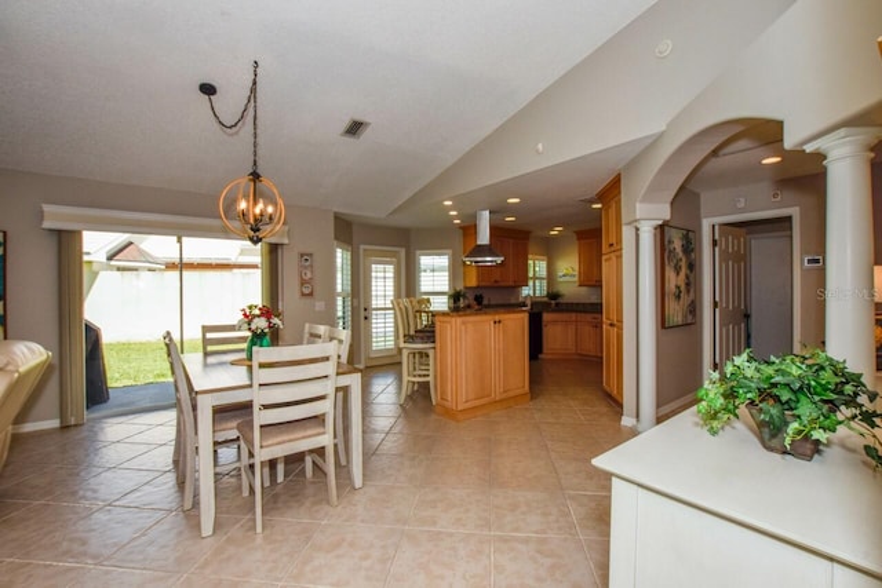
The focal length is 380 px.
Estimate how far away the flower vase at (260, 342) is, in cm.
278.0
